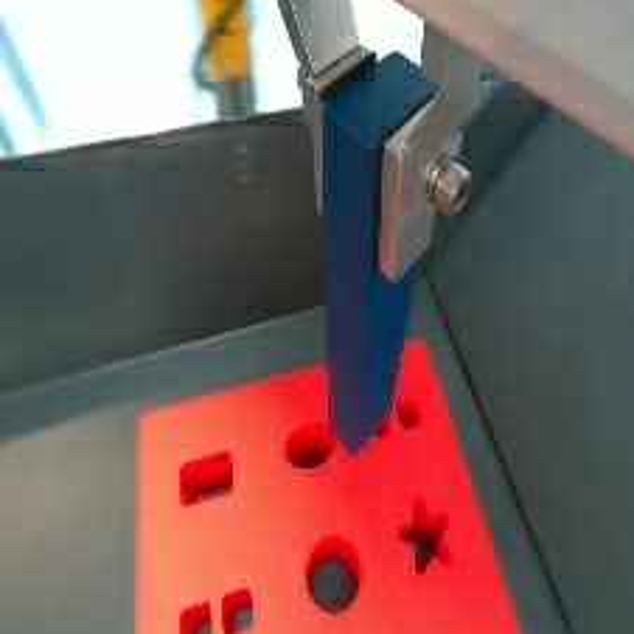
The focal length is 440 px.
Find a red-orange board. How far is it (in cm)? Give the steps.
Location: (259, 542)
Edges: (138, 503), (478, 503)
Size in pixels = 478 − 138 = 340 px
True size ≈ 23.5 cm
Depth = focal length × true size ÷ size in pixels = 440 × 23.5 ÷ 340 = 30.4 cm
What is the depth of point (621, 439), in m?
0.318
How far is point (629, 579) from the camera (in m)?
0.299
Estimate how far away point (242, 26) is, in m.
0.346
